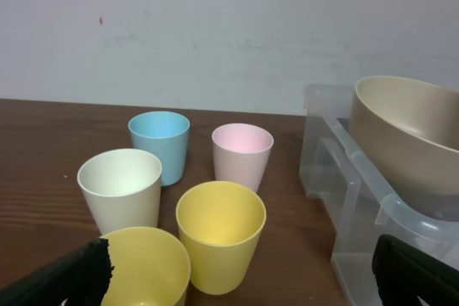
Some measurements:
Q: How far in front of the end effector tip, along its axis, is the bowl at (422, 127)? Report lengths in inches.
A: 10.3
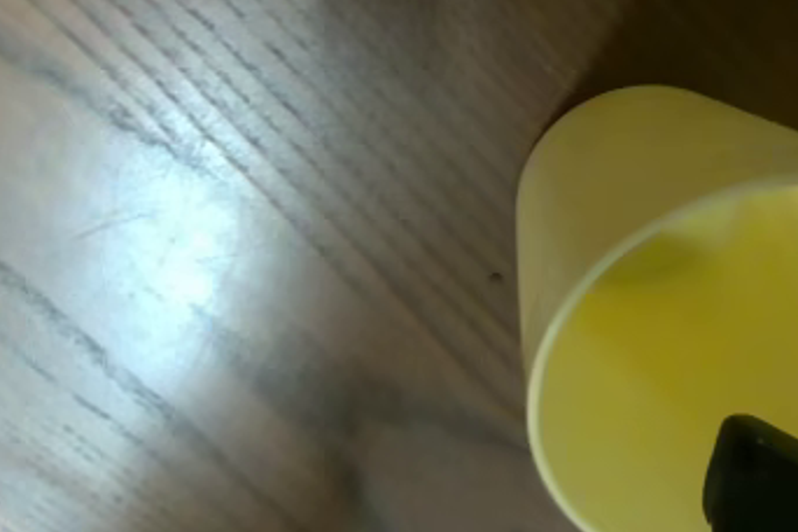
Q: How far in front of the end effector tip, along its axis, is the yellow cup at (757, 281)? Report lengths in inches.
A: 3.0
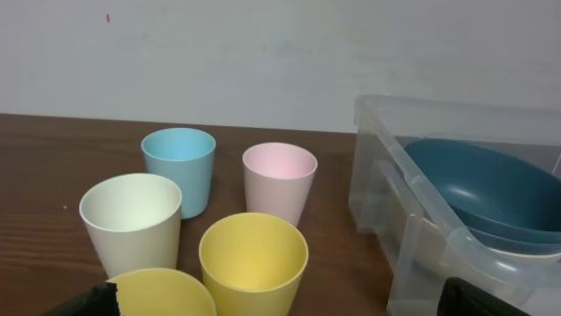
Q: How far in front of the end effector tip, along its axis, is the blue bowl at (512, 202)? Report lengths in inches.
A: 9.5
